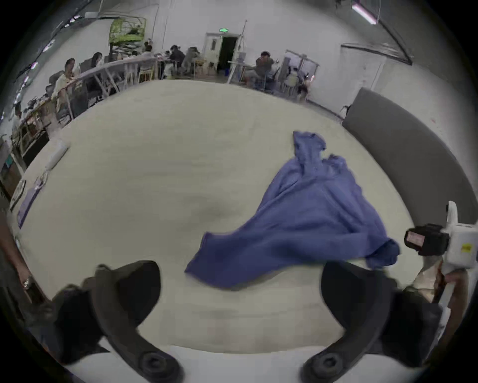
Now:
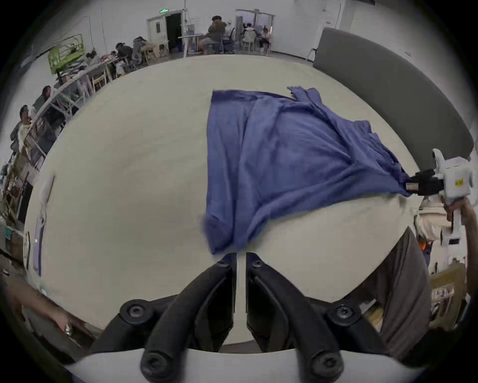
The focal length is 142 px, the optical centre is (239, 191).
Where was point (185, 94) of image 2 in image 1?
[212, 125]
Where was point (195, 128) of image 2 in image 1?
[209, 168]
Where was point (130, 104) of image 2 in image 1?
[160, 114]
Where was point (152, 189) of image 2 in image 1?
[148, 216]
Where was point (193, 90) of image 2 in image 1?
[221, 124]
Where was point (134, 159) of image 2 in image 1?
[142, 177]
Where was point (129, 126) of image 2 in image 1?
[150, 139]
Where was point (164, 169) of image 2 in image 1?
[165, 201]
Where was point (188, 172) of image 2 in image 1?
[187, 214]
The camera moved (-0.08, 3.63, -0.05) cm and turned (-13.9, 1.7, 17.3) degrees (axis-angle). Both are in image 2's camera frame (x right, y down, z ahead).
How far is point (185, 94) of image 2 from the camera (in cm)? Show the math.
Match in image 1: (212, 125)
Lens distortion: too large to triangulate
Depth by eye ≈ 33.4 cm
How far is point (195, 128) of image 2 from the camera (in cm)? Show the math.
Match in image 1: (209, 168)
Lens distortion: too large to triangulate
Depth by eye ≈ 25.3 cm
